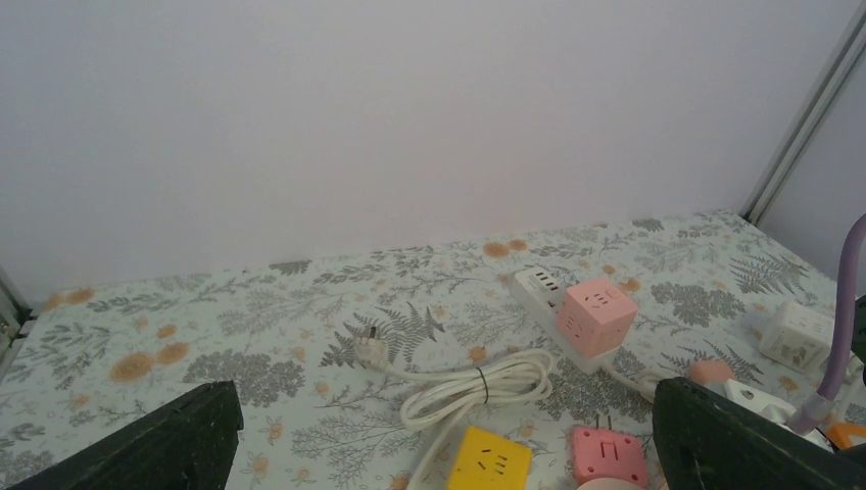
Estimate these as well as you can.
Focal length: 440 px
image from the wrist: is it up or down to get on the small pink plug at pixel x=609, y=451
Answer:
down
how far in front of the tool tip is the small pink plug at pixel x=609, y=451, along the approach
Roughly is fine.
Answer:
23 centimeters
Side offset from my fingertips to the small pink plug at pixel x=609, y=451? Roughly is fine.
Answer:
right by 16 centimeters
